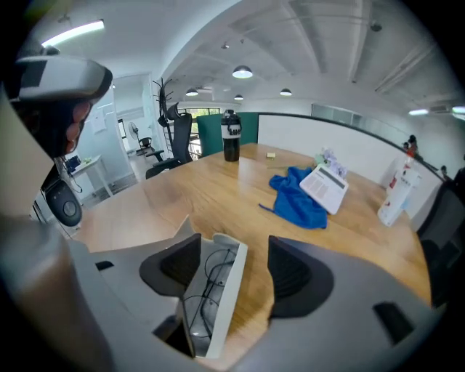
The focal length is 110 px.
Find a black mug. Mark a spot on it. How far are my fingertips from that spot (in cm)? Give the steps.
Where the fingertips would meet: pixel (227, 233), depth ≈ 10.7 cm
Black mug: pixel (231, 127), depth ≈ 39.9 cm
Forward = object depth - fingertip depth = 39.9 - 10.7 = 29.2 cm
Right of the fingertips ≈ -0.3 cm
Down from the fingertips ≈ -27.0 cm
Distance = √(forward² + right² + down²) = √(29.2² + (-0.3)² + (-27.0)²) = 39.8 cm
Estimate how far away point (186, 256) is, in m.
0.066
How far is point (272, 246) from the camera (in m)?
0.076
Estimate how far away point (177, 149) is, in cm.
118.3
